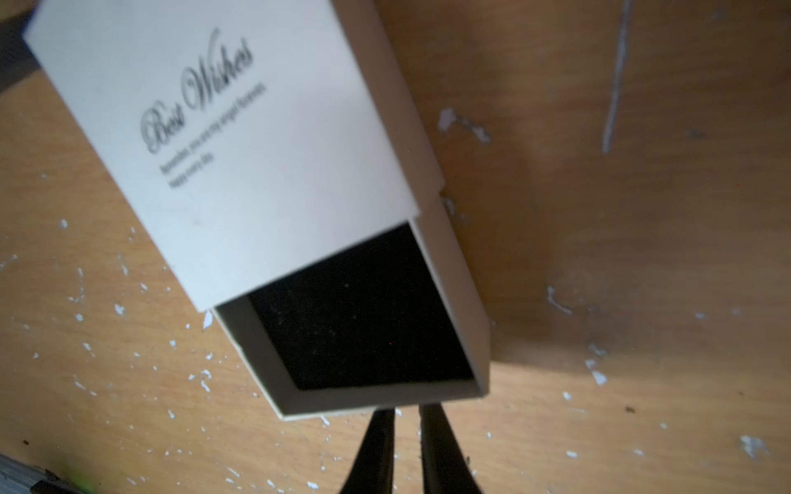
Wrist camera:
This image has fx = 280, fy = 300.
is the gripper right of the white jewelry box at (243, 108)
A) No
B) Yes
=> B
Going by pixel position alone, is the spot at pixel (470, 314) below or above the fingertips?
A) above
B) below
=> A
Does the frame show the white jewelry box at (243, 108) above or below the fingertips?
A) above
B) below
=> A
